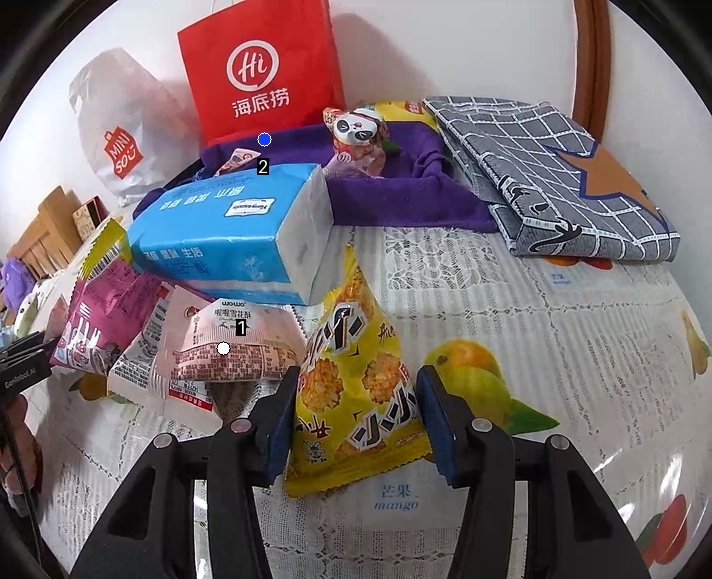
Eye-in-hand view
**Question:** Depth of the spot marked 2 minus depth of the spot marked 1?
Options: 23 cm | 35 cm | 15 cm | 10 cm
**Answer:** 23 cm

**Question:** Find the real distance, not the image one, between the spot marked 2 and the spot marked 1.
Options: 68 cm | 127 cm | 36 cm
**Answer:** 36 cm

